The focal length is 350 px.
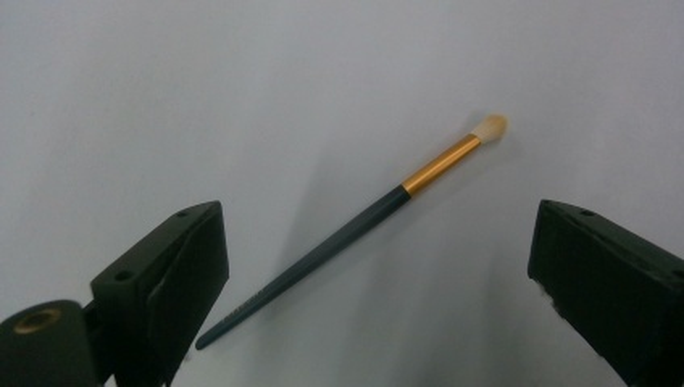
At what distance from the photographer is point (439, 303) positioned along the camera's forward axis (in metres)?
0.143

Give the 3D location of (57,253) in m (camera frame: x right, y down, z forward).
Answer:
(-0.129, 0.027, 0.157)

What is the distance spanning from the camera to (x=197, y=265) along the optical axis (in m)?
0.078

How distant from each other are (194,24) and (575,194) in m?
0.182

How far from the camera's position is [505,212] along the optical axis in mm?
144

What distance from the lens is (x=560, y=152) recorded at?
144mm

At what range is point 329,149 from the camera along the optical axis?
5.97 inches

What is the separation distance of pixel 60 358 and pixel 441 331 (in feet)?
0.416

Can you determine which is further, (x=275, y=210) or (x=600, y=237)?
(x=275, y=210)

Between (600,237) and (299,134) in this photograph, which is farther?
(299,134)

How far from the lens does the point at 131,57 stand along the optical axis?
162 millimetres

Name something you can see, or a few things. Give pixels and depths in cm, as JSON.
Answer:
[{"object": "longer brush", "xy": [355, 220], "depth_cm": 14.7}]

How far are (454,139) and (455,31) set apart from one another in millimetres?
48

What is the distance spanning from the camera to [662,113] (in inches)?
5.61

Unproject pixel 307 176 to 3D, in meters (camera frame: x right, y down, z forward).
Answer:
(-0.015, -0.008, 0.151)

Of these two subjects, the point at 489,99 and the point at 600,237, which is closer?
the point at 600,237

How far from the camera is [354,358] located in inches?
5.68

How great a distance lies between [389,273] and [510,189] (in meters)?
0.061
